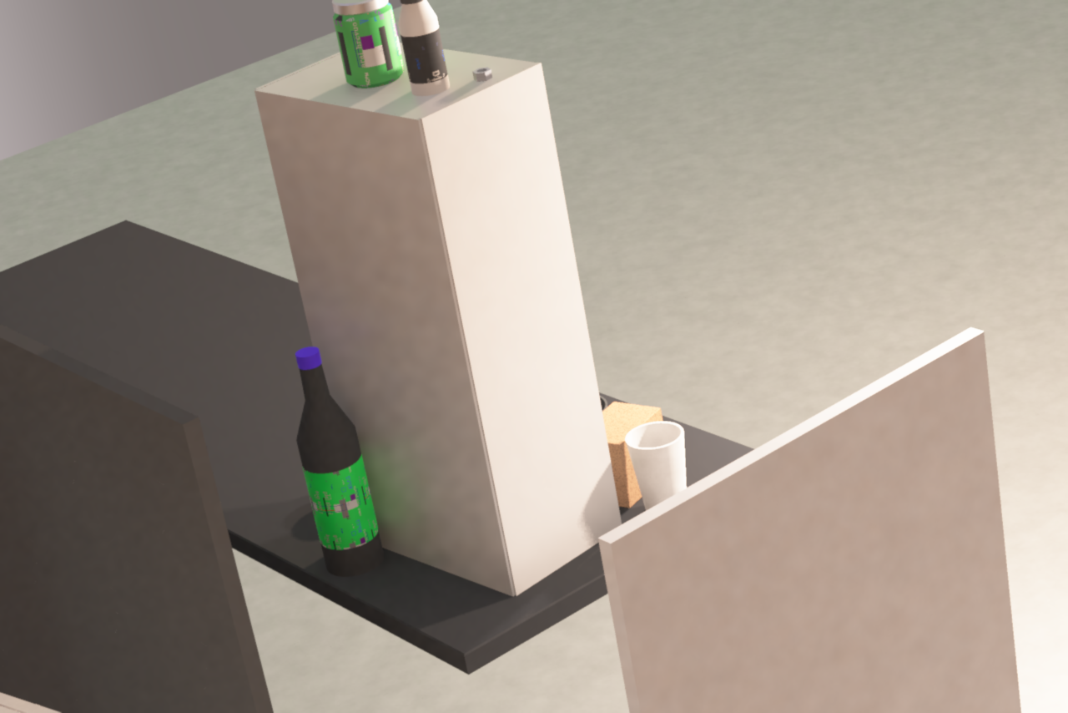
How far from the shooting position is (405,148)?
2.69m

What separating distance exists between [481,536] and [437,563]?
12.0 cm

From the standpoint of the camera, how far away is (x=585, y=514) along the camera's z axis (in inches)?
116.71

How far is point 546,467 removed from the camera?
9.509ft

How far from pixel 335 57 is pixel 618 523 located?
0.69m

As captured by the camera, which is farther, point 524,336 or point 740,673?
point 524,336

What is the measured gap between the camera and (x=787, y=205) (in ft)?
19.65

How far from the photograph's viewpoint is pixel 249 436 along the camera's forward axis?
345.3cm

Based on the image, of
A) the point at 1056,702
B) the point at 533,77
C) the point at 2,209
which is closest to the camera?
the point at 533,77

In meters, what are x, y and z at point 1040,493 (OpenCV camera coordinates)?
(0.954, 0.259, 4.461)

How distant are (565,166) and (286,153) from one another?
3.69 metres

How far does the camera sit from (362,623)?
4450 millimetres

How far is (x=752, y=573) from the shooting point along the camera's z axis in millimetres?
2576

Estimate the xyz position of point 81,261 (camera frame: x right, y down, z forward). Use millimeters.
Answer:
(-811, -170, 4240)

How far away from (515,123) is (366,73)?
18.6 centimetres

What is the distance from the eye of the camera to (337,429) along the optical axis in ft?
9.67

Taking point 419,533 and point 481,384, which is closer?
point 481,384
